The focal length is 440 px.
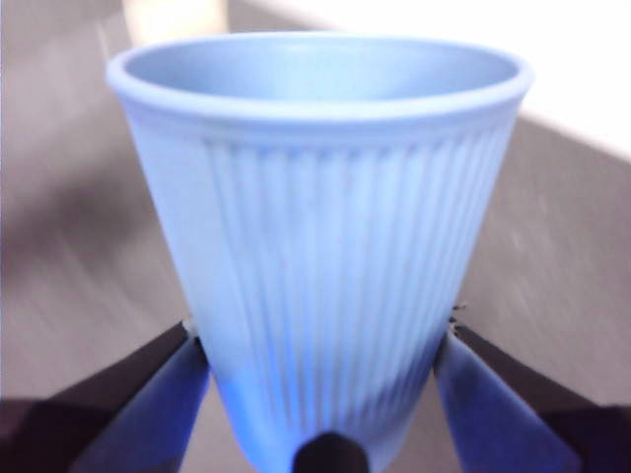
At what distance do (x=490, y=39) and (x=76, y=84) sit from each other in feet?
1.825

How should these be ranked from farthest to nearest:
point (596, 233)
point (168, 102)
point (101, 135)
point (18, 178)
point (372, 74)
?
point (596, 233) > point (101, 135) > point (18, 178) > point (372, 74) > point (168, 102)

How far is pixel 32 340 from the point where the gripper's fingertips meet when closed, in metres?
0.330

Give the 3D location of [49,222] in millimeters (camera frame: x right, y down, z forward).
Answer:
(-261, -12, 427)

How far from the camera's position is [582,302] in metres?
0.472

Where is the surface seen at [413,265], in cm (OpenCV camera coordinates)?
(1.5, 0.5, 7.2)

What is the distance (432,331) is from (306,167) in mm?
51

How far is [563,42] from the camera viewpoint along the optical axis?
0.589 meters

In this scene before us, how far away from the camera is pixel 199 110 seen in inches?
2.20

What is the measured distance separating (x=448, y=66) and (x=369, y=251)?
0.181ft

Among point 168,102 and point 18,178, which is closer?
point 168,102

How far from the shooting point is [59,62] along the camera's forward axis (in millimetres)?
575

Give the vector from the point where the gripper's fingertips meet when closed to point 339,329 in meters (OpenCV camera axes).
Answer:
(0.003, -0.010, -0.057)

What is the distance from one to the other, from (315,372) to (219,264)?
29 mm

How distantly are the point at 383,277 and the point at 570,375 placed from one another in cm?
42.8

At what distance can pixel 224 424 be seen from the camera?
1.133 feet

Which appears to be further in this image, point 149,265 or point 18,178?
point 18,178

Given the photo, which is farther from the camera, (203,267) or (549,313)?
(549,313)

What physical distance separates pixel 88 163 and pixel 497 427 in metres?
0.497

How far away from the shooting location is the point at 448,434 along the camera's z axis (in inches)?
14.46

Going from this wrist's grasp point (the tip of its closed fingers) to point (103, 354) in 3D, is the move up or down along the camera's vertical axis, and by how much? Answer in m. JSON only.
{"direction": "down", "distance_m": 0.071}

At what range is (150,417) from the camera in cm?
8.9

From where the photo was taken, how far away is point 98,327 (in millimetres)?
374

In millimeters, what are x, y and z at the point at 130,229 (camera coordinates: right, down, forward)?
(-189, -6, 438)

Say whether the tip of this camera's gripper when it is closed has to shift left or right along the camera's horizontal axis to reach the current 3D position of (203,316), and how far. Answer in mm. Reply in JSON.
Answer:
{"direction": "left", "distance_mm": 23}

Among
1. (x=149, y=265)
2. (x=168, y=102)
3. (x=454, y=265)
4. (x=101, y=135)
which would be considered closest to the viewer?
(x=168, y=102)

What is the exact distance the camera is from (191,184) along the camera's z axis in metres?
0.064
